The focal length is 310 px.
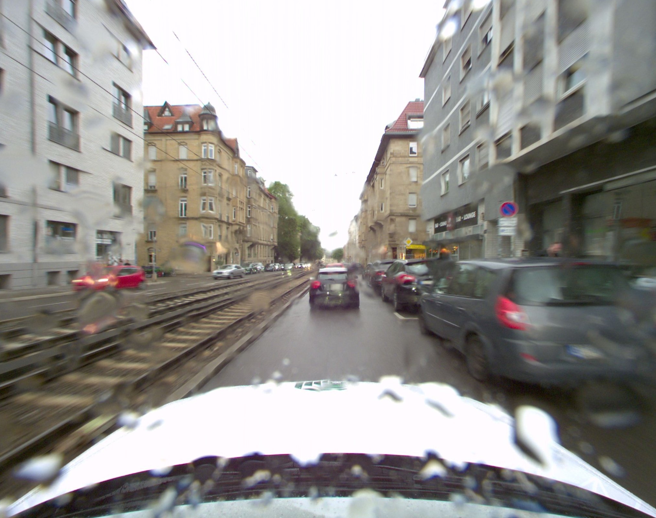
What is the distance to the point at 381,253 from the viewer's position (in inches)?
1878

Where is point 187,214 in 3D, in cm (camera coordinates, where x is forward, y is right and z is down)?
(4028, -1844, -569)

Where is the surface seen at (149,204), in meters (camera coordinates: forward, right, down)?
(41.02, -23.94, -7.24)

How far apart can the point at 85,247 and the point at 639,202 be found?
26658mm

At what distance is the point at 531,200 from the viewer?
11397mm

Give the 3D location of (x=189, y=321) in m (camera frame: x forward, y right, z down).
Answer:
(8.35, -3.79, 1.69)

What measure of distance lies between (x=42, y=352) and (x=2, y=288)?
1465 centimetres

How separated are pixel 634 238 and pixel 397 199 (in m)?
31.3

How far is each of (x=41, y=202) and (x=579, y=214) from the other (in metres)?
24.2

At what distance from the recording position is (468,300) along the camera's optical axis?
4.40 metres

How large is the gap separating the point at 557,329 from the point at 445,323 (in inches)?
75.8

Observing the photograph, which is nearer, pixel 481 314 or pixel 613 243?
pixel 481 314

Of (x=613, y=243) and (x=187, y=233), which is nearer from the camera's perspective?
(x=613, y=243)

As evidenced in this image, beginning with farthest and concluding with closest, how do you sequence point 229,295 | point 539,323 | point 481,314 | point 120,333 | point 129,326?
point 229,295
point 129,326
point 120,333
point 481,314
point 539,323

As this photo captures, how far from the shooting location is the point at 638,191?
9.46 meters

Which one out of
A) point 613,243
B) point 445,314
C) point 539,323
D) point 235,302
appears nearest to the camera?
point 539,323

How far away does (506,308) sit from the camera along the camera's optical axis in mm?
3609

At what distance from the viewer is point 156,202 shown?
40328 mm

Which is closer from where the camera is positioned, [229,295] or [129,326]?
[129,326]

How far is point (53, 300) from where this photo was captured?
12.7 meters

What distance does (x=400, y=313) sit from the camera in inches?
376

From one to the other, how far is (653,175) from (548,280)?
5.93m

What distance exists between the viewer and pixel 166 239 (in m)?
40.4
